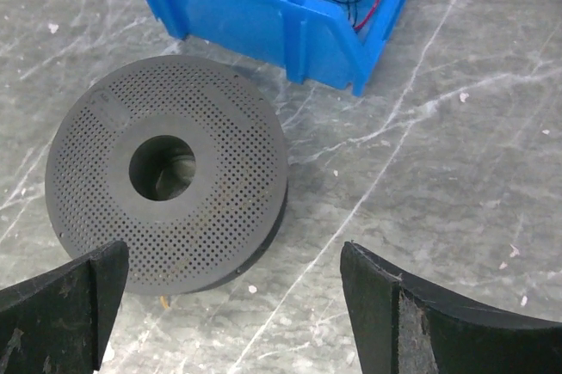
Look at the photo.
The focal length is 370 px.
<question>Looking across the image horizontally, which side of the gripper fingers is the grey spool on?
A. right
B. left</question>
<answer>B.</answer>
<question>To get to the grey spool, must the blue bin near (295, 33) move right or left in the picture?
A. right
B. left</question>
<answer>B.</answer>
<question>Which way in the image, up or down, should the robot move the grey spool to put it at the blue bin near (295, 33)?
A. up
B. down</question>
<answer>A.</answer>
